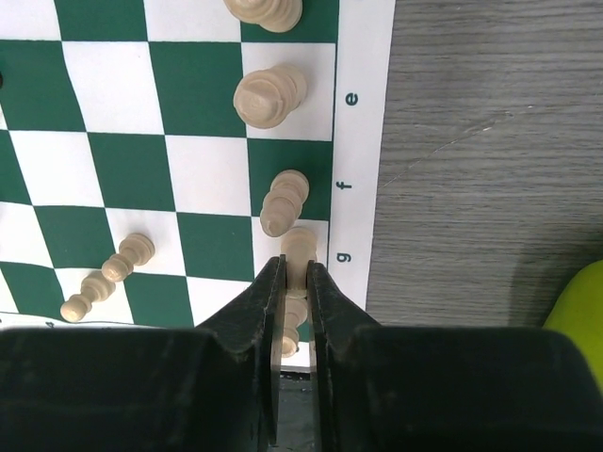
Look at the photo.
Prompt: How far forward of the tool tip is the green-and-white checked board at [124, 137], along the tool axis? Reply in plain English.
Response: 52 millimeters more.

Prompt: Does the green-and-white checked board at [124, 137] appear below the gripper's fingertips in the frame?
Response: No.

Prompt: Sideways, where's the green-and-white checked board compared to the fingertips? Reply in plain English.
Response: Something like 77 millimeters left.

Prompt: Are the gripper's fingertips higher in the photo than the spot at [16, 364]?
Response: Yes.

